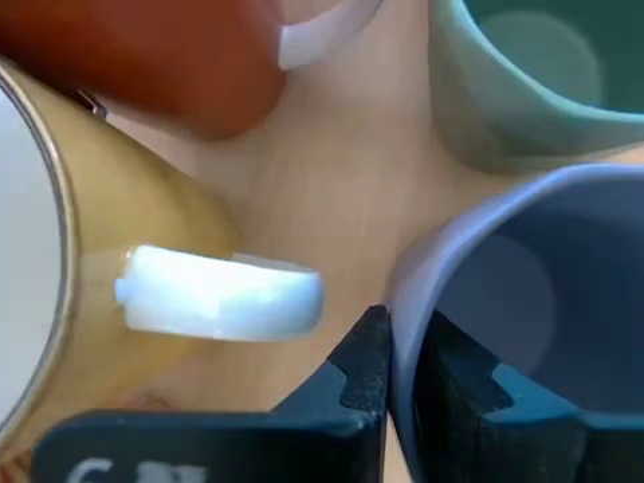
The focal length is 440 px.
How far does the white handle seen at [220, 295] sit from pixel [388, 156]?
I get 12.0 centimeters.
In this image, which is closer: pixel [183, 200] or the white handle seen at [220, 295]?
The white handle seen at [220, 295] is closest.
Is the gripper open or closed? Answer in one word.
Closed
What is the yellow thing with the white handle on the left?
It is a yellow mug with a white handle and a white inside.
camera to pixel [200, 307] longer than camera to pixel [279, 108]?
No
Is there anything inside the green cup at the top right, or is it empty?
It looks empty.
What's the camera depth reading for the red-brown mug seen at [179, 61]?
It's about 11.7 centimeters away.
